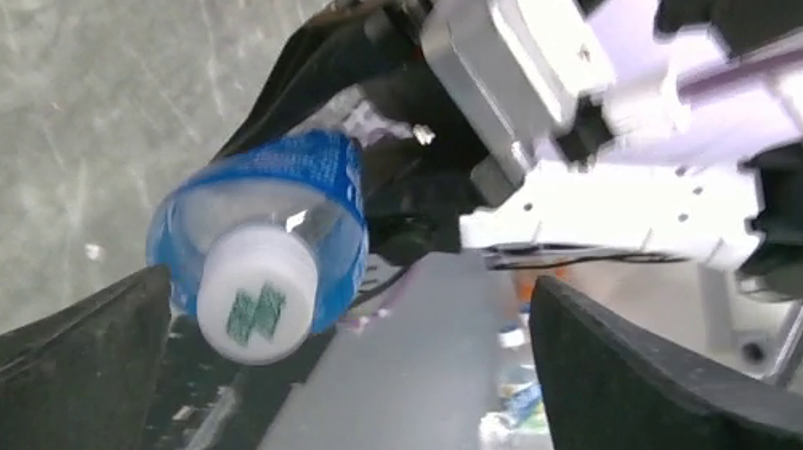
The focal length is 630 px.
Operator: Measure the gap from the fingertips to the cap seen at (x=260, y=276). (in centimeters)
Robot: 2.2 cm
